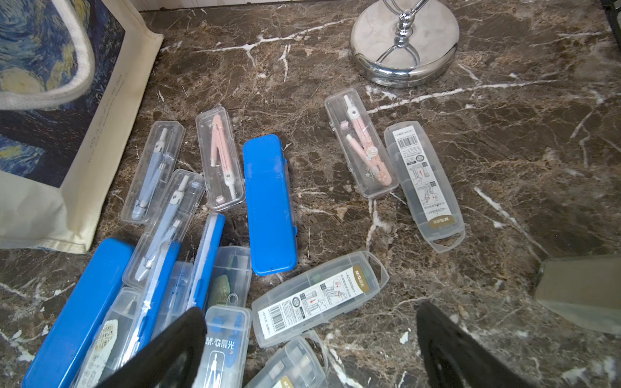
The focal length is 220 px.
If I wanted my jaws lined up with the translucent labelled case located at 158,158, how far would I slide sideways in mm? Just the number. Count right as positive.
-210

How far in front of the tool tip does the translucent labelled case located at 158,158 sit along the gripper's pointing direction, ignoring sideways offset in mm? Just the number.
223

